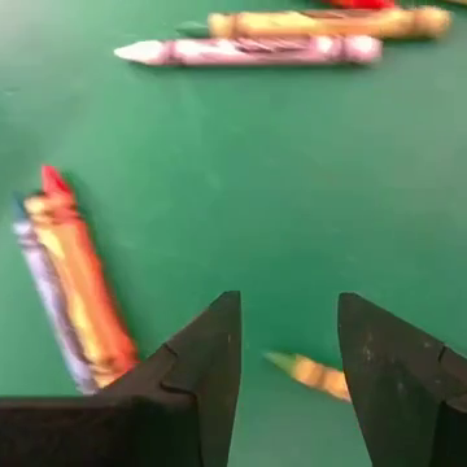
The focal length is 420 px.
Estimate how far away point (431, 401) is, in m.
0.06
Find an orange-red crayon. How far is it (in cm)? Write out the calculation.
Pixel: (60, 226)
Edges: (61, 281), (100, 266)
Size in the image = √((100 - 61)² + (281 - 266)²) = 42 px
Real size ≈ 1.5 cm
Distance = focal length · real size / size in the image = 420 · 1.5 / 42 = 15.0 cm
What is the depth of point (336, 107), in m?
0.15
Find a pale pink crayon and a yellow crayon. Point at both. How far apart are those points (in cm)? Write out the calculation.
Pale pink crayon: at (308, 49), depth ≈ 14.4 cm
Yellow crayon: at (395, 23), depth ≈ 14.0 cm
Gap across the image ≈ 3.0 cm
Depth gap = 14.4 - 14.0 = 0.4 cm
Distance = √(gap across the image² + depth gap²) = √(3.0² + 0.4²) = 3.0 cm
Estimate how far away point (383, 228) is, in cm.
14.7
